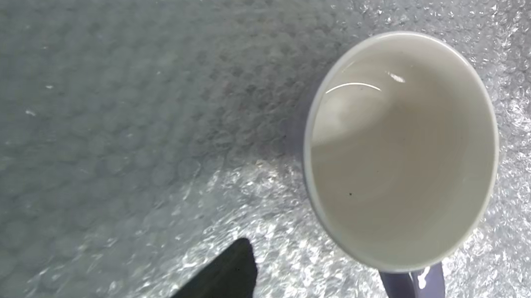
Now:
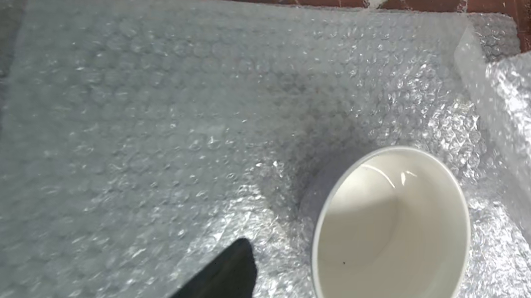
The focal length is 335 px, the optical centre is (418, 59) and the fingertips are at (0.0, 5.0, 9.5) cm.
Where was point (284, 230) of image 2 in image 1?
[274, 167]
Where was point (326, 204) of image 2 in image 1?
[309, 123]
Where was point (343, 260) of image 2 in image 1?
[348, 192]
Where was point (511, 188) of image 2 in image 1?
out of view
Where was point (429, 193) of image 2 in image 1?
[434, 85]
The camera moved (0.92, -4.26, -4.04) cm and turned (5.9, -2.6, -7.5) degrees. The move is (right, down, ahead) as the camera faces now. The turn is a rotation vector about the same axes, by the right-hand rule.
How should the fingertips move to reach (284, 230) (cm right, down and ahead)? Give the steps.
Match in image 1: (274, 167)
Lens distortion: small, but non-square pixels can throw off triangulation
Depth by eye: about 22.3 cm
Right of the camera: about -9.0 cm
Down from the camera: about 10.7 cm
From the fingertips = (right, down, depth) - fingertips = (-9.0, 10.7, 22.3) - (0.0, 5.0, 9.5) = (-9.0, 5.7, 12.8) cm
Between the fingers? no
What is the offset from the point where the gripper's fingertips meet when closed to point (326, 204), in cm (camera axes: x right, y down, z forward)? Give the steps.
Match in image 1: (309, 123)
Lens distortion: small, but non-square pixels can throw off triangulation
Depth by eye: about 15.8 cm
Right of the camera: about -4.4 cm
Down from the camera: about 6.4 cm
From the fingertips = (right, down, depth) - fingertips = (-4.4, 6.4, 15.8) - (0.0, 5.0, 9.5) = (-4.4, 1.4, 6.3) cm
Between the fingers? no
